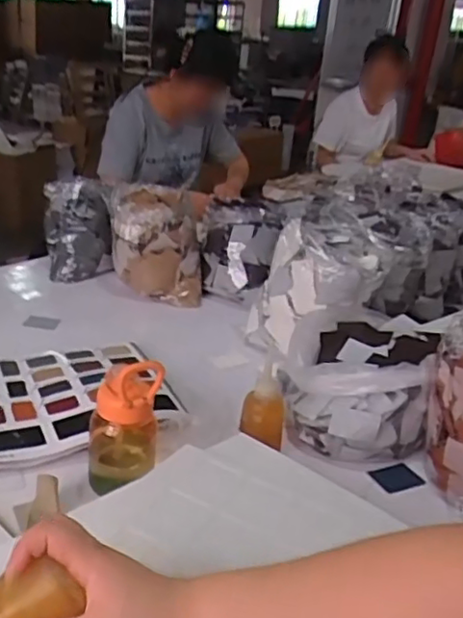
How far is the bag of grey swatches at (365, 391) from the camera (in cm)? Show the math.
Opposite edges: (278, 377), (430, 377)
Actual size ≈ 24.0 cm
Size in pixels = 430 - 278 = 152 px
Focal length ≈ 620 px
Distance from the camera = focal length × actual size / size in pixels = 620 × 24.0 / 152 = 97.9 cm
